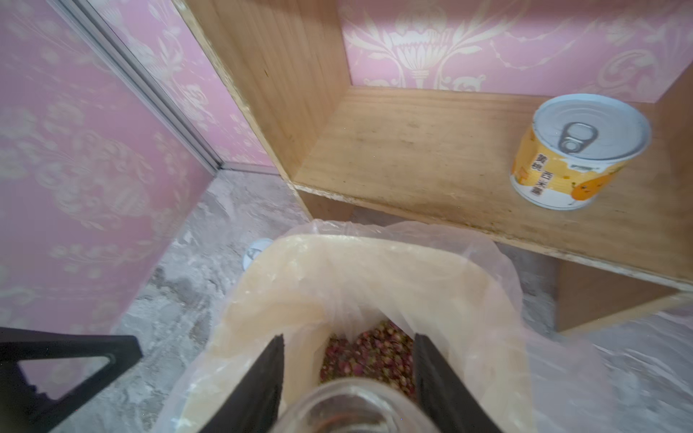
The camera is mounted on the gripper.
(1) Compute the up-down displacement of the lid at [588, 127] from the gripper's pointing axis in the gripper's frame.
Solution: I'd say 58 millimetres up.
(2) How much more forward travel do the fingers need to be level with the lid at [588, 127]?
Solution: Still 142 millimetres.
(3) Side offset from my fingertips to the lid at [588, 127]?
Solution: That's 193 millimetres right.
